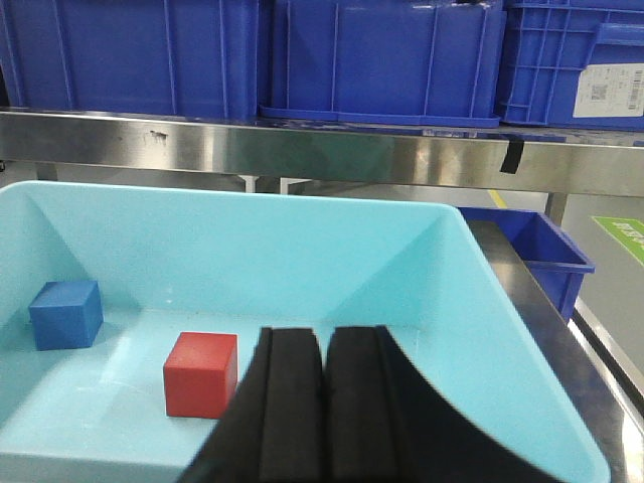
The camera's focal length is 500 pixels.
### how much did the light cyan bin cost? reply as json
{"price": null, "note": "can't tell from the photo"}

### Taking the point at (467, 307) as the closer one, how much farther is the point at (512, 284), in cm?
Approximately 18.2 cm.

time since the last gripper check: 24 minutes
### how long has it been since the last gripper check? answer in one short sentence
it's been 24 minutes since the last gripper check.

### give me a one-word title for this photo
cubes

### Quick one: depth of the blue cube near (65, 313), in cm?
Looks like 32.7 cm.

### Work out how much farther the light cyan bin near (301, 215) lies from the camera than the red cube near (201, 374) does. (in cm)
The light cyan bin near (301, 215) sits 8.5 cm further back.

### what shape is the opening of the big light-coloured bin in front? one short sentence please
it's roughly rectangular with rounded corners.

